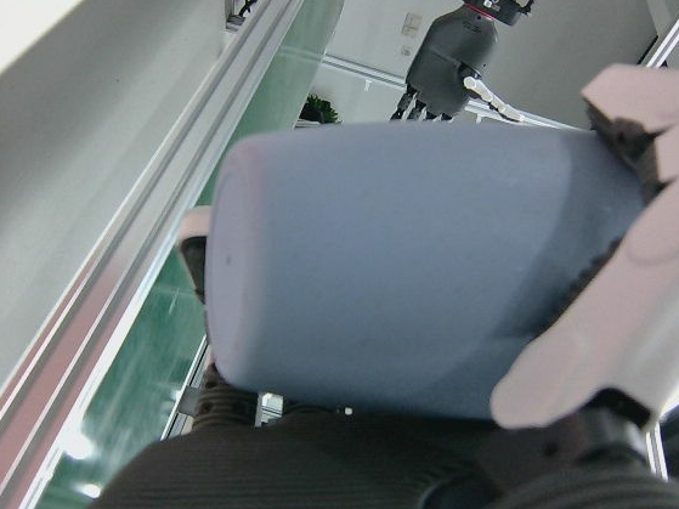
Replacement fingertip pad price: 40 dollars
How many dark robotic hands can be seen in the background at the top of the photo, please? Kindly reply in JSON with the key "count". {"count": 1}
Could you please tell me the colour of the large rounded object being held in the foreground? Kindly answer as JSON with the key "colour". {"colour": "light blue-grey"}
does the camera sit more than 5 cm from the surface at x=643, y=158 Yes
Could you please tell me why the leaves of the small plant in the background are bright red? The leaves of the small plant are actually green, not red.
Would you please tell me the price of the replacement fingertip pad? 40 dollars
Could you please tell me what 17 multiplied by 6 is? It is 102
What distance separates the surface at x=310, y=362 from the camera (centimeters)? 10 cm
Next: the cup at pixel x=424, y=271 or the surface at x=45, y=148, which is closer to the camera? The cup at pixel x=424, y=271
